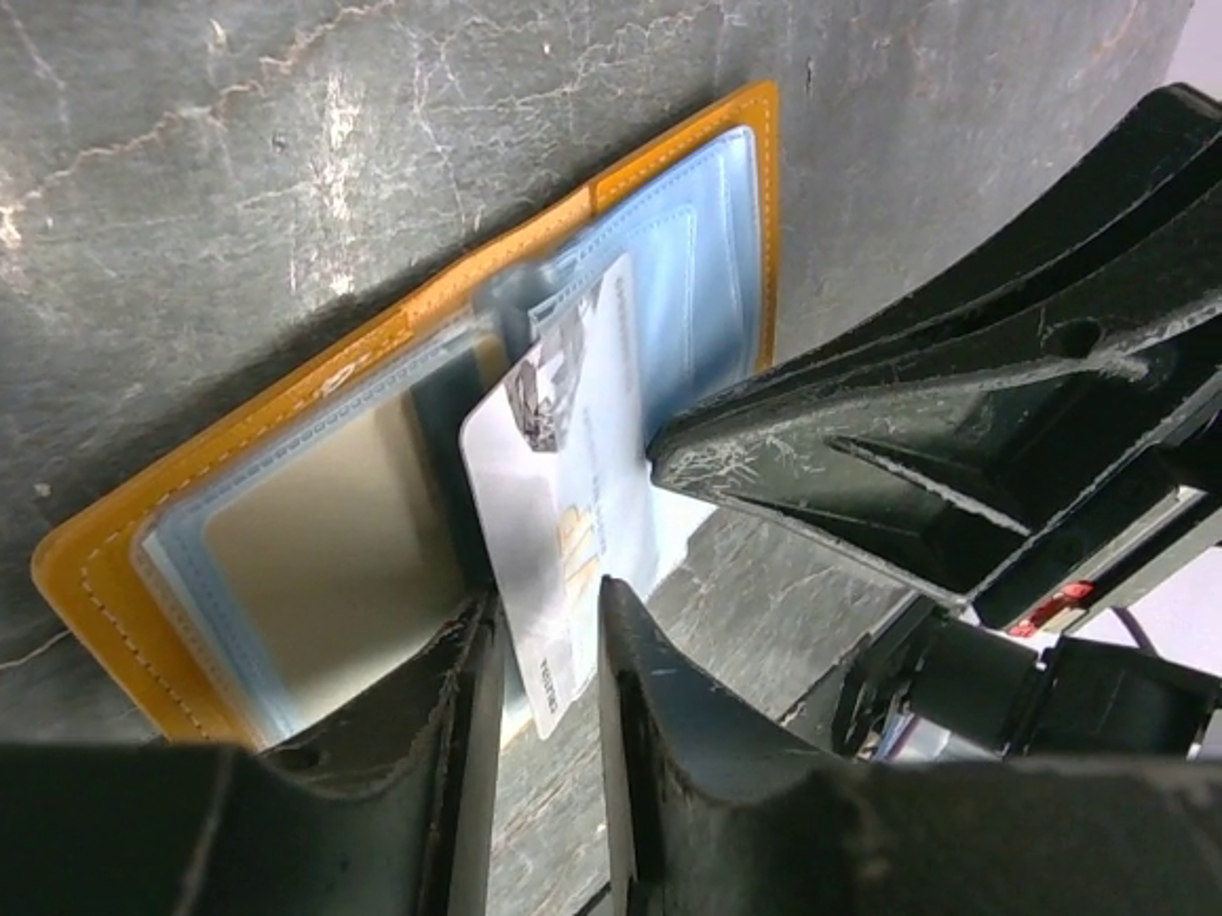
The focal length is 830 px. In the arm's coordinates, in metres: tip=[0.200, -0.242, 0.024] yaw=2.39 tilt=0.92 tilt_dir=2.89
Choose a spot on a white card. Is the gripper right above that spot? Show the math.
White card: at (568, 463)
Spot straight below the gripper: (529, 596)
Gap right in the image ≈ 0.011 m
Gap up in the image ≈ 0.023 m
Image right, in the arm's axes = (cos(yaw), sin(yaw)) = (cos(2.39), sin(2.39)) = (-0.731, 0.683)
Image up, in the arm's axes = (-sin(yaw), cos(yaw)) = (-0.683, -0.731)
Move = gap right × image right + gap up × image up = 0.011 × (-0.731, 0.683) + 0.023 × (-0.683, -0.731) = (-0.024, -0.009) m
New position = tip + move = (0.200, -0.242) + (-0.024, -0.009) = (0.176, -0.251) m
Distance to move = √((-0.024)² + (-0.009)²) = 0.026 m
Lined up (within 0.02 m)? 0.026 ≥ 0.02, so no
